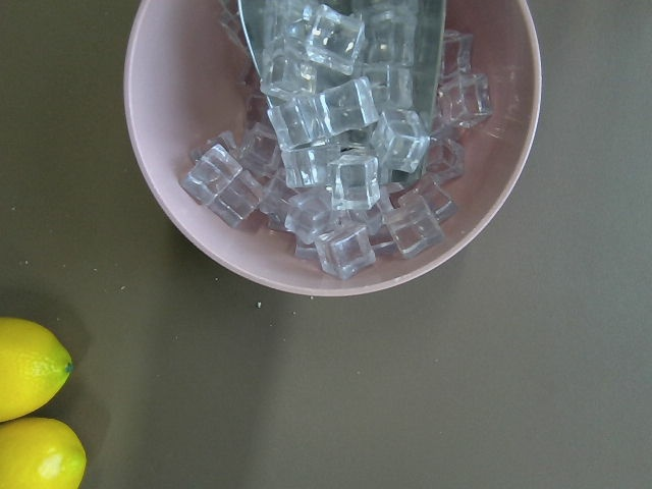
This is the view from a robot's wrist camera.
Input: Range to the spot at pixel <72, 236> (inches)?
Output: 13.3
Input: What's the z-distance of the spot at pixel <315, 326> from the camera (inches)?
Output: 13.1
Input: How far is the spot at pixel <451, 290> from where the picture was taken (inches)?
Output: 12.8
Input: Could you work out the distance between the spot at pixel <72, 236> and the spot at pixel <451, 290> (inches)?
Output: 10.7
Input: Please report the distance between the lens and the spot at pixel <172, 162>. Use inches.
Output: 10.2
